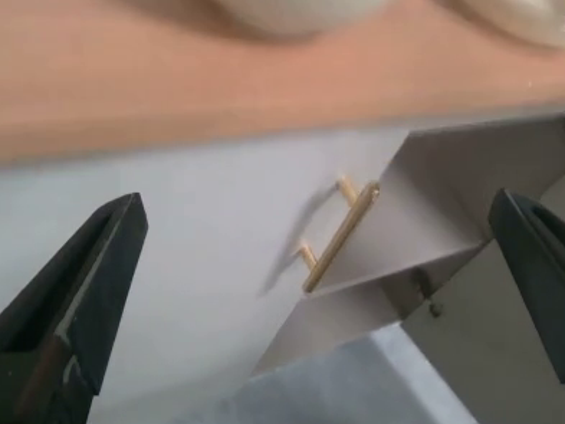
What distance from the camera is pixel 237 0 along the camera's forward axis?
0.236 metres

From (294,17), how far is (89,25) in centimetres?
10.2

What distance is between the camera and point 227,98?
237 mm

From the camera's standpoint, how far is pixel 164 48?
0.805ft

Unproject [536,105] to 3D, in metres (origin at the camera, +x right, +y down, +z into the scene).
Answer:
(0.193, -0.081, 0.358)

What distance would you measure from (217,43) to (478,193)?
623 mm

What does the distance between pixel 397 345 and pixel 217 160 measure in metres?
0.937

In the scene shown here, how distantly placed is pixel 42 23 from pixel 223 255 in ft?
0.661

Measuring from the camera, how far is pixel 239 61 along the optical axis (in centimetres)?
25.7

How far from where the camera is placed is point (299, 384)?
0.963m

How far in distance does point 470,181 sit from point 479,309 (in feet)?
0.758

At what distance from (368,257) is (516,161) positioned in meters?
0.267

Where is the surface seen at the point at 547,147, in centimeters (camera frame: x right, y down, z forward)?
(36.8, -9.0, 65.4)

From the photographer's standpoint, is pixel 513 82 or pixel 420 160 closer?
pixel 513 82

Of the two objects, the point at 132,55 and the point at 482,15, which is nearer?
the point at 132,55

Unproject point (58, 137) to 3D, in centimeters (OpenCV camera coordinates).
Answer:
(-9.6, -3.2, 20.2)

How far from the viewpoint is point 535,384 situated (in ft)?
2.536

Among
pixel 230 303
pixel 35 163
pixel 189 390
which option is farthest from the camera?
pixel 189 390

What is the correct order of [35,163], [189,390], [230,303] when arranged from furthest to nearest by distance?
[189,390]
[230,303]
[35,163]

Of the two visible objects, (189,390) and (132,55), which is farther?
(189,390)

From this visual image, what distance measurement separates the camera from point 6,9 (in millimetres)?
226

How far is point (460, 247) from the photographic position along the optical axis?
29.59 inches

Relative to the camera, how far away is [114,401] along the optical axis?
0.556 m
